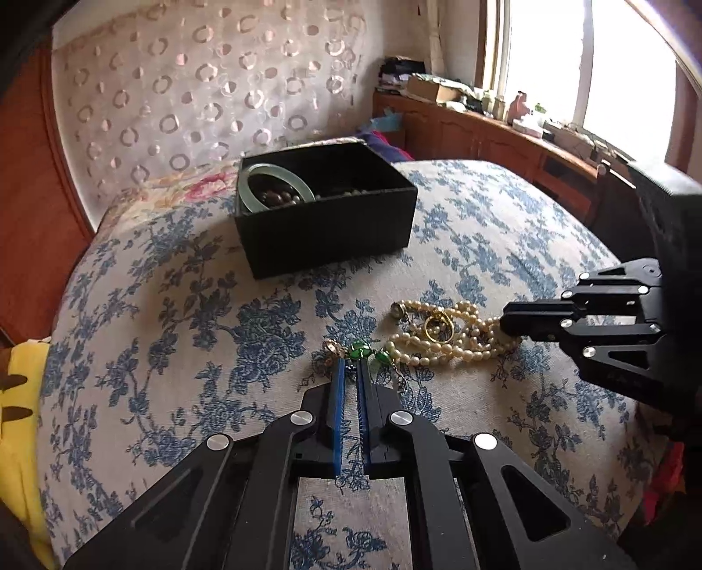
For my depth test, please say which of the point at (211, 174) and the point at (292, 191) is the farther object.
Options: the point at (211, 174) | the point at (292, 191)

the point at (211, 174)

For my depth test, please say which of the point at (397, 92) and the point at (227, 179) is the farther object.
Options: the point at (397, 92) | the point at (227, 179)

the point at (397, 92)

For my depth test, please say which of the point at (133, 202) and the point at (326, 131) is the farther object.
Options: the point at (133, 202) | the point at (326, 131)

the point at (326, 131)

What distance is the point at (496, 154) from the camera at?
Options: 53.9 cm | 230.4 cm | 26.1 cm | 111.4 cm

111.4 cm

Based on this photo, what's the distance between the point at (496, 154) and the point at (326, 131)?
Options: 279.9 cm | 61.7 cm | 131.4 cm | 28.9 cm

131.4 cm

how far is it the point at (292, 191) to the point at (397, 92)
Options: 204.0 cm | 138.8 cm

204.0 cm

